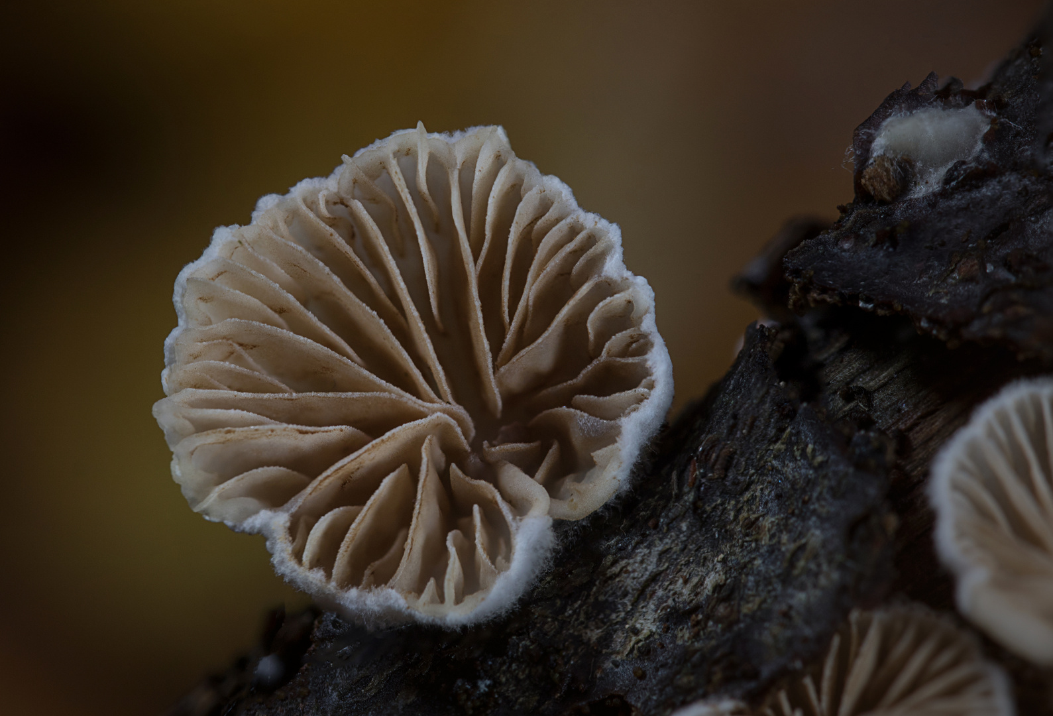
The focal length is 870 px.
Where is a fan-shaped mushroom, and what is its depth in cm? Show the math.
Location: (411, 374)
Edges: (187, 496), (621, 264)
Apparent span = sqrt((621 - 187)^2 + (496 - 264)^2) = 492 px
True span ≈ 1.4 cm
Distance = focal length * true span / apparent span = 870 * 1.4 / 492 = 2.5 cm
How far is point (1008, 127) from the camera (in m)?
0.022
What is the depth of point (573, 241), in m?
0.025
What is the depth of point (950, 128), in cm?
2.3
